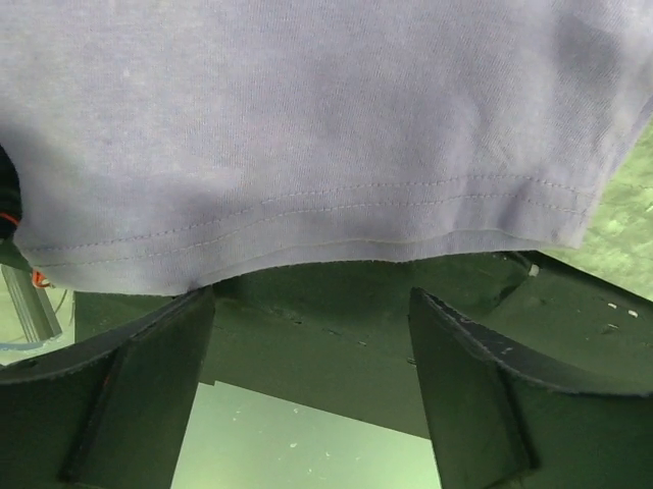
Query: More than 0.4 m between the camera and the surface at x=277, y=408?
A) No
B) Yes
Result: A
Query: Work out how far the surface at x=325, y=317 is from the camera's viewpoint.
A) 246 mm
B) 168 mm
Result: B
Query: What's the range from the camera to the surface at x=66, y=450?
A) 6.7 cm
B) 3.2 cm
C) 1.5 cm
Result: A
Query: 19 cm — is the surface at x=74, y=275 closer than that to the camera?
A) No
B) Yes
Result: B
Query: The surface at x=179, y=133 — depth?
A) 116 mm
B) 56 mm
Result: A
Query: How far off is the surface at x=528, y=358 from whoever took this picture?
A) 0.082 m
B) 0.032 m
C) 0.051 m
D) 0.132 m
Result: A
